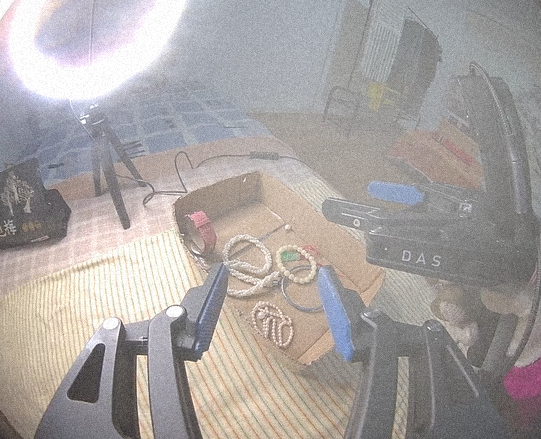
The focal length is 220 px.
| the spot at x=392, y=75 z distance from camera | 1600 mm |
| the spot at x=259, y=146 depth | 567 mm |
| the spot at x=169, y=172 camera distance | 427 mm |
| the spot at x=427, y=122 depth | 2282 mm |
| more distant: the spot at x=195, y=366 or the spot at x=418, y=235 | The spot at x=195, y=366 |
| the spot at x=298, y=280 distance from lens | 285 mm |
